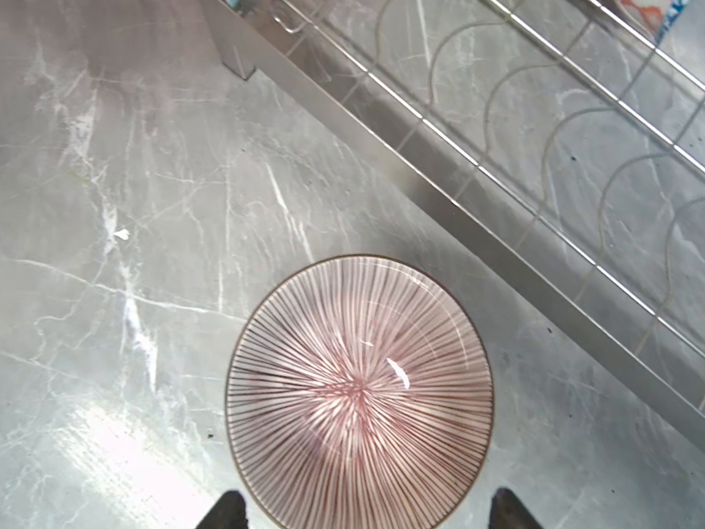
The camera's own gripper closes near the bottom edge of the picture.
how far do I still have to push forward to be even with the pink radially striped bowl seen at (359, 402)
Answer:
11.0 cm
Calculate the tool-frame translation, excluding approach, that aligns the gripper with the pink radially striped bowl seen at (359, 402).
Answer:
left 0.6 cm, then down 6.9 cm
